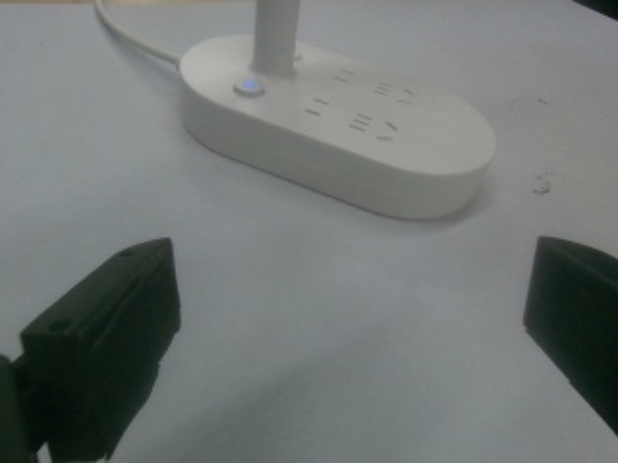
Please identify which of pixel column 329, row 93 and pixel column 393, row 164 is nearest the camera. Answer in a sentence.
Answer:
Measured from the camera, the closer of pixel column 329, row 93 and pixel column 393, row 164 is pixel column 393, row 164.
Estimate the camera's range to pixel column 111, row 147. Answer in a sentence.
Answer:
The image puts pixel column 111, row 147 at a depth of 21.4cm.
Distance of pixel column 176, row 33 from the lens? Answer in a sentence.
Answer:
The estimated depth of pixel column 176, row 33 from the camera is 32.0cm.
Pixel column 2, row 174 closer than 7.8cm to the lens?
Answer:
no
